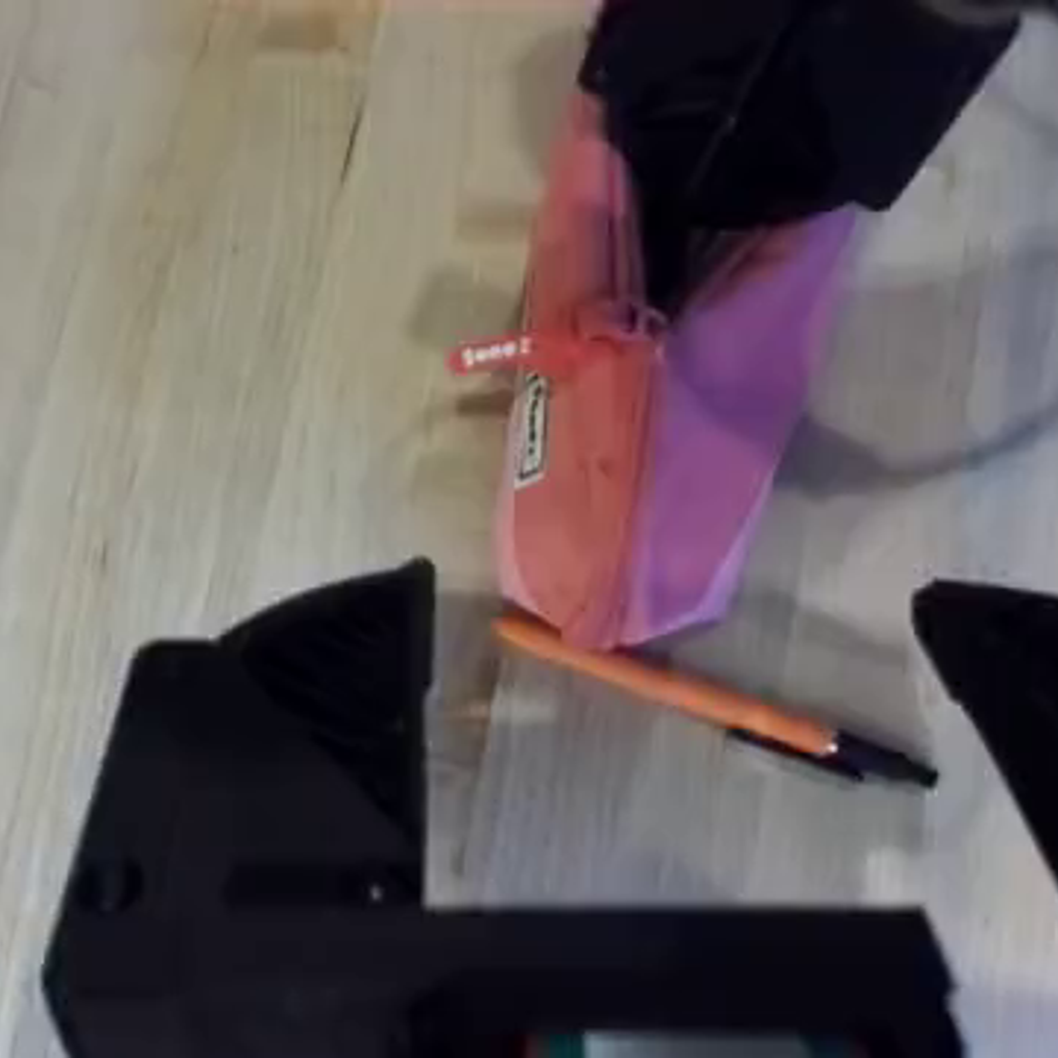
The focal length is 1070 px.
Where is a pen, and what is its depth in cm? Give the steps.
Position in the image: (753, 721)
Edges: (494, 631), (933, 785)
Span in the image = √((933 - 494)² + (785 - 631)²) = 465 px
Actual span ≈ 14.5 cm
Depth = focal length · actual span / span in the image = 1070 · 14.5 / 465 = 33.4 cm
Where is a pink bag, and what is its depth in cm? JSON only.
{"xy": [656, 412], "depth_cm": 28.7}
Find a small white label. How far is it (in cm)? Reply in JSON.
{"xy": [533, 445], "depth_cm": 31.4}
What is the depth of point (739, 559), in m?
0.346
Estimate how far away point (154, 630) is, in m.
0.375
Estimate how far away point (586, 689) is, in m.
0.356
